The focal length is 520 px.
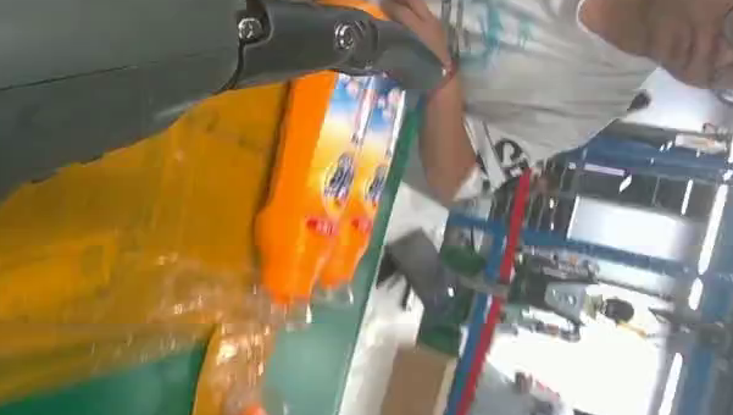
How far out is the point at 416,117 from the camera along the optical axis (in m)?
0.879

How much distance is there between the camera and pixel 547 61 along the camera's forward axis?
74.9cm

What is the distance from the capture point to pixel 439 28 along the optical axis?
2.501 ft

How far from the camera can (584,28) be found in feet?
2.311

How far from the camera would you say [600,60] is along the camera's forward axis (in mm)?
730

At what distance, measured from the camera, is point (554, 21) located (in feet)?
2.340

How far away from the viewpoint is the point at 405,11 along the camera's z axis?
0.752 metres
